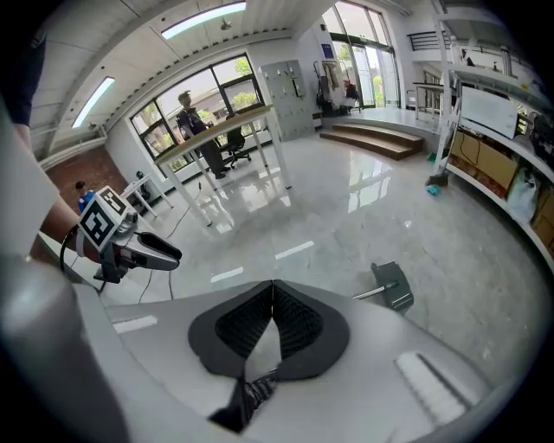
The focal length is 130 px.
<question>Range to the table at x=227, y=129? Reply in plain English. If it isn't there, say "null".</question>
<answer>The distance between the camera and the table at x=227, y=129 comes out to 2.5 ft.</answer>
